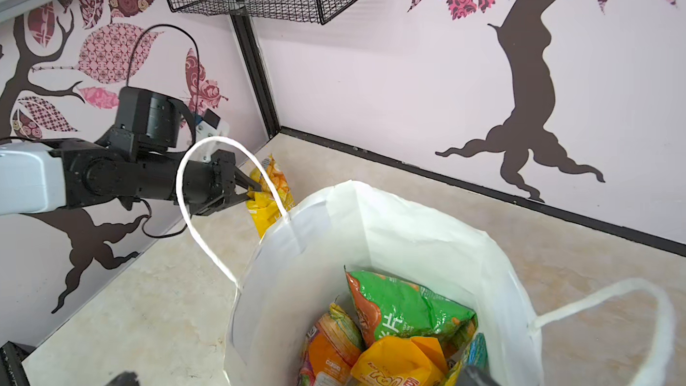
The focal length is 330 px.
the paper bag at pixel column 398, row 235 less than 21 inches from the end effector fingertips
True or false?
True.
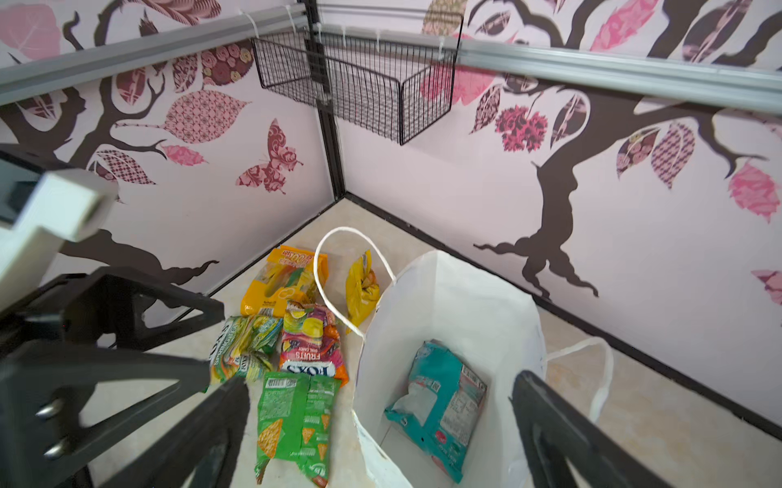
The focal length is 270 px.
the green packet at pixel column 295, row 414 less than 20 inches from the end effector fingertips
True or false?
True.
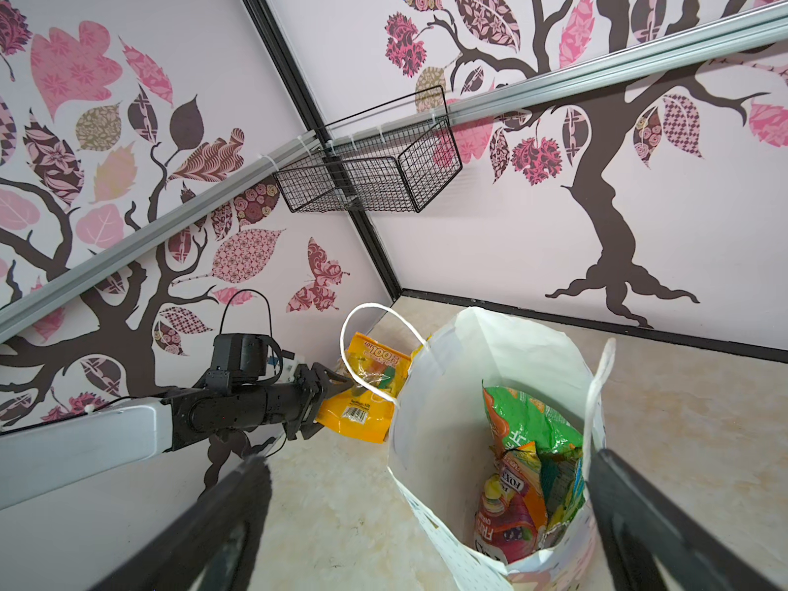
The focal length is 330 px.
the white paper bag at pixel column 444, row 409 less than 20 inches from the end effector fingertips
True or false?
True.
